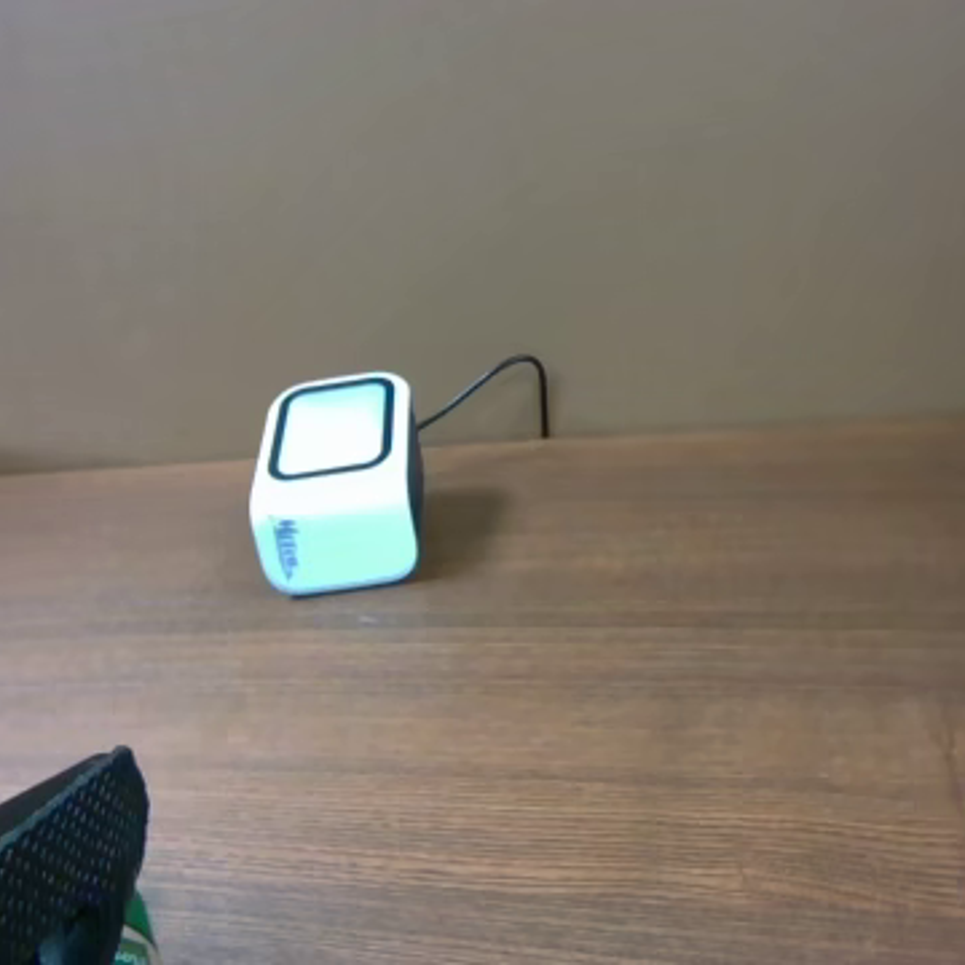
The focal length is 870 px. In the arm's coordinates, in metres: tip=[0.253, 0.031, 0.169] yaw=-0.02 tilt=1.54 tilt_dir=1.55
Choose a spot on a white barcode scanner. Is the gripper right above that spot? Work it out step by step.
White barcode scanner: pixel (339, 483)
Where the gripper would land: below the picture
Error right in the picture: about -0.141 m
Error up in the picture: about 0.358 m
Picture right, in the arm's axes = (cos(yaw), sin(yaw)) = (cos(-0.02), sin(-0.02)) = (1.000, -0.020)
Picture up, in the arm's axes = (-sin(yaw), cos(yaw)) = (0.020, 1.000)
Move = error right * picture right + error up * picture up = -0.141 * (1.000, -0.020) + 0.358 * (0.020, 1.000) = (-0.134, 0.361) m
Target = tip + move = (0.253, 0.031) + (-0.134, 0.361) = (0.119, 0.392) m
Length of the move = sqrt((-0.134)^2 + 0.361^2) = 0.385 m
Lined up (within 0.02 m)? 0.385 >= 0.02, so no
